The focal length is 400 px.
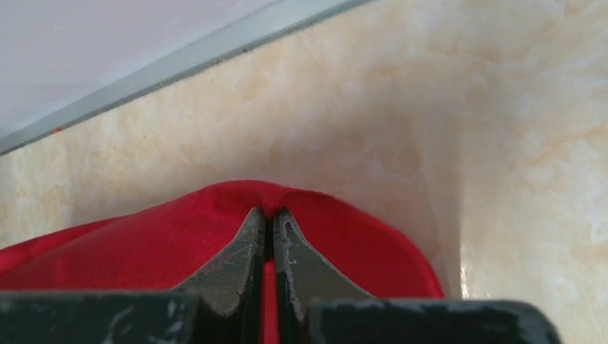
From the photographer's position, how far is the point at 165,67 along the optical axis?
1.207 feet

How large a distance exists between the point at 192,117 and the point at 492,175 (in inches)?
9.60

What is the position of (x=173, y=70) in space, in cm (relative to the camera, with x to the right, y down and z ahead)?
(-12.1, -9.4, 36.2)

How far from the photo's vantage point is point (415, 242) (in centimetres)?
24.8

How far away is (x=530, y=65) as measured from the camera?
0.674ft

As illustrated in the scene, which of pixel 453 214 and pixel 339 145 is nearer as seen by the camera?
pixel 453 214

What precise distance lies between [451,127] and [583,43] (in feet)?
0.234

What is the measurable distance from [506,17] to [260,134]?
0.178 meters

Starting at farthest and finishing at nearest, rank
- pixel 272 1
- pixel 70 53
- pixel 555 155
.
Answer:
pixel 70 53
pixel 272 1
pixel 555 155

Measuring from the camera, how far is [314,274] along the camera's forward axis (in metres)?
0.085

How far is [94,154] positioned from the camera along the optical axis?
1.467 feet

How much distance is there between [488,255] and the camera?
22.6cm

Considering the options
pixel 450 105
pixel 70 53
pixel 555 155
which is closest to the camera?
pixel 555 155

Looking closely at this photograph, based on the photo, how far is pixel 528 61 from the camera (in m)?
0.206

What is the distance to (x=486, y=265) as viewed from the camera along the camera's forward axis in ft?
0.744

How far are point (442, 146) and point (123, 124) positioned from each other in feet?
1.070

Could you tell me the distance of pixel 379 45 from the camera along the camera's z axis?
24.9cm

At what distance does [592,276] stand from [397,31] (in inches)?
6.46

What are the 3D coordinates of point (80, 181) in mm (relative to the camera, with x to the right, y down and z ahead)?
(-272, 11, 470)

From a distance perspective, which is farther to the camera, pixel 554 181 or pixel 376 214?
pixel 376 214

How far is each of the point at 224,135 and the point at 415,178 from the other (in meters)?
0.162

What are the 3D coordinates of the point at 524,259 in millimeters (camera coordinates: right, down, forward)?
(116, 46, 216)
